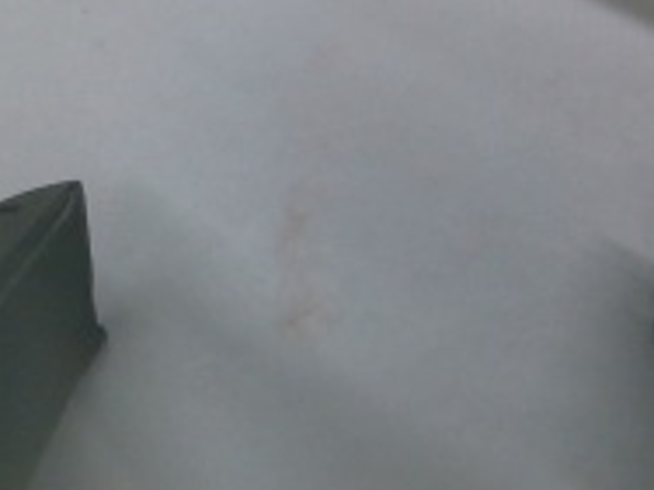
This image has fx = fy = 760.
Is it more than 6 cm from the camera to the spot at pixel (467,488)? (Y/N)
Y
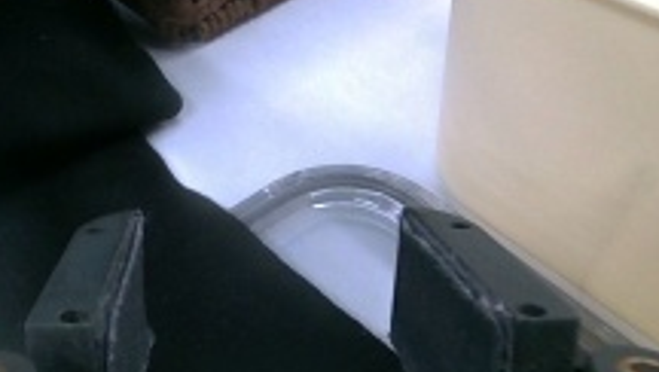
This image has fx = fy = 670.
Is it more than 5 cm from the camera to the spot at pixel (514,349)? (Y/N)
Y
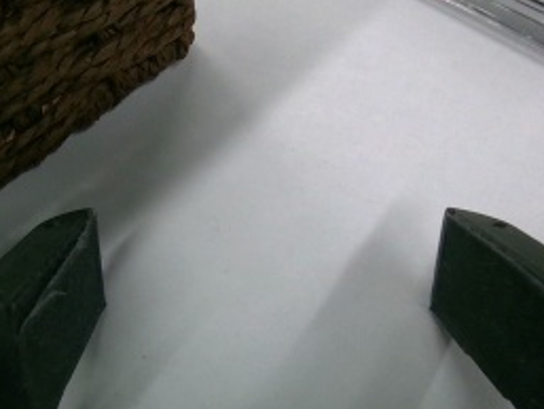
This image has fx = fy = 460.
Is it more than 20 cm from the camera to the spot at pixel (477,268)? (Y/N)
N
